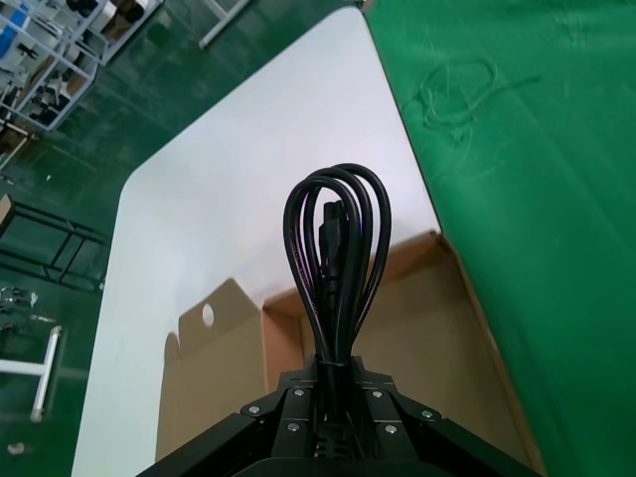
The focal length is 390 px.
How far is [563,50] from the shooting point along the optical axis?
0.339 meters

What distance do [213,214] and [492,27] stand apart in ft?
1.299

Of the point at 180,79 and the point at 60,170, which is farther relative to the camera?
the point at 60,170

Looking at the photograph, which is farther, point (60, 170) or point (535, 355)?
point (60, 170)

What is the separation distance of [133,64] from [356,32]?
9.198 ft

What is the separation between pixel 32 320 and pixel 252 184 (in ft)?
8.974

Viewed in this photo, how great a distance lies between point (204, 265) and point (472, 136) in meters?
0.351

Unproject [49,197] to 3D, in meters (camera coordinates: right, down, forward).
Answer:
(-2.060, -0.301, 2.984)

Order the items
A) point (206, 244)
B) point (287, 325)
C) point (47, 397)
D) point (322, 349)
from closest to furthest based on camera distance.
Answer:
point (322, 349) → point (287, 325) → point (206, 244) → point (47, 397)

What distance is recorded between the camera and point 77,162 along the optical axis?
2923 millimetres

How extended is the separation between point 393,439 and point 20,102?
122.28 inches

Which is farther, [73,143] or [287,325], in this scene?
[73,143]

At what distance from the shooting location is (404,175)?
1.271 ft

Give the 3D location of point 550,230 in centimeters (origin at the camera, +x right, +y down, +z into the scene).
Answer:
(18.0, -0.5, 29.7)

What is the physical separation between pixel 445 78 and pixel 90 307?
2.162 m

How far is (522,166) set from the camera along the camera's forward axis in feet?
1.069

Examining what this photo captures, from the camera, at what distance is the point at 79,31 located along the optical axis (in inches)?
89.96

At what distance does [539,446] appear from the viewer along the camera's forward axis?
251 millimetres

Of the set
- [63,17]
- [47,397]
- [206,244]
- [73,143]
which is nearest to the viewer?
[206,244]

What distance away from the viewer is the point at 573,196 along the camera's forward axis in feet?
0.970

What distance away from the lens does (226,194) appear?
53.7 cm

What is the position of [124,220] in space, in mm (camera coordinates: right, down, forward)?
(-331, -28, 672)

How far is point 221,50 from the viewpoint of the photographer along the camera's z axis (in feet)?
6.944
